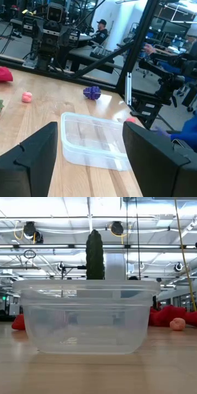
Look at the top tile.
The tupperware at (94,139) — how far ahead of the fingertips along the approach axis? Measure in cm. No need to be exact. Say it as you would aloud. Twenty-eight centimetres
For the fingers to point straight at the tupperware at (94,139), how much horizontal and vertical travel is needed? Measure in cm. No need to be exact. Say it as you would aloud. Right three centimetres, down eighteen centimetres
